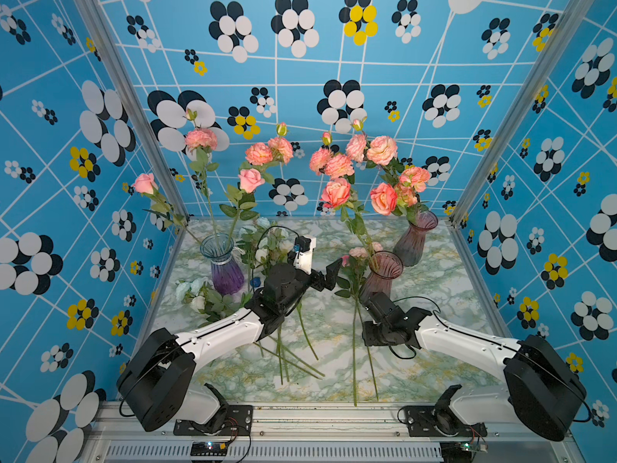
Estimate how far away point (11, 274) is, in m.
0.541
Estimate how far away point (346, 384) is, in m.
0.813
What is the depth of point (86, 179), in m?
0.720
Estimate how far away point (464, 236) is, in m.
1.213
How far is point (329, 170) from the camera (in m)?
0.724
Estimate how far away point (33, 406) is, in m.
0.582
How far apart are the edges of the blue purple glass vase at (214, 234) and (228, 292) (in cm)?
21.1
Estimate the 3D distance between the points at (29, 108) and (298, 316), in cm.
83.0
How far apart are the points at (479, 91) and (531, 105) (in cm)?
15.7
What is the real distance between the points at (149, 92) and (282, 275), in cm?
72.2
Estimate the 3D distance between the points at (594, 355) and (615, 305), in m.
0.145
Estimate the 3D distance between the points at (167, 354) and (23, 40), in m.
0.665
